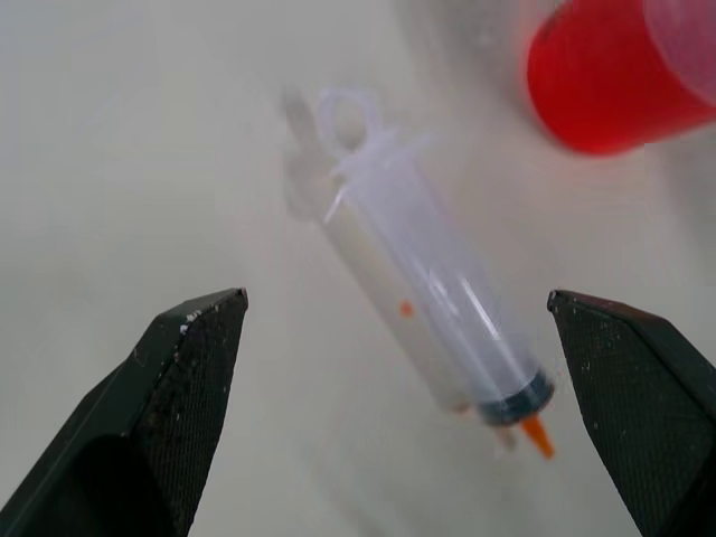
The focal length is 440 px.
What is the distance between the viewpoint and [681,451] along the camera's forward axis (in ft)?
0.202

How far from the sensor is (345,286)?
0.563 ft

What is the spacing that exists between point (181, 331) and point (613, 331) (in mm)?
74

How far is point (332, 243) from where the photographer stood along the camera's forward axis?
172mm

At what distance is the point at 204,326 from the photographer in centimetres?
7.6

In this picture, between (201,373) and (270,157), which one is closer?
(201,373)

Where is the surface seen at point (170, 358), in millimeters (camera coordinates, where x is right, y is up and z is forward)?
(-28, -13, 66)

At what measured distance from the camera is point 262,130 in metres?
0.169

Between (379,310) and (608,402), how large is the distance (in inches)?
4.06

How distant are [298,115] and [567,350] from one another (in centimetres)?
12.8

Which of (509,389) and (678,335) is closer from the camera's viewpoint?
(678,335)

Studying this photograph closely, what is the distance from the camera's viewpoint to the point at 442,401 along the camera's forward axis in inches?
6.95

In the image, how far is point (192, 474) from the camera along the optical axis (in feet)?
0.233

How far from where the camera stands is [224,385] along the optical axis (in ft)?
0.283

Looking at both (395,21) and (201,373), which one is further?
(395,21)

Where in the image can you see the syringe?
(431, 314)

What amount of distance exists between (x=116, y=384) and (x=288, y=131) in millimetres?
129

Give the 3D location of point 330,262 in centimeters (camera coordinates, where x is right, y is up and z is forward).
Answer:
(-1.1, 0.3, 17.2)
